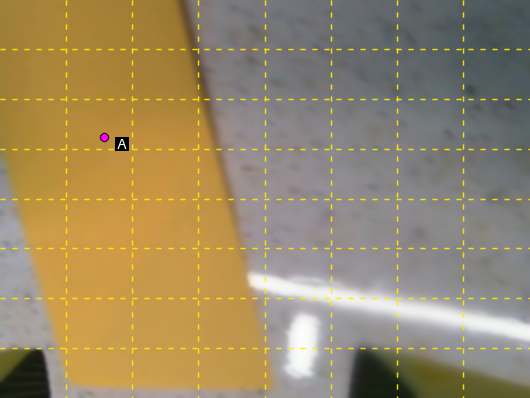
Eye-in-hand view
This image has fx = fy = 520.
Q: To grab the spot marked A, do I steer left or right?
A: left
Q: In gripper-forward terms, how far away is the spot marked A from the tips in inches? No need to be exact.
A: approximately 4 inches
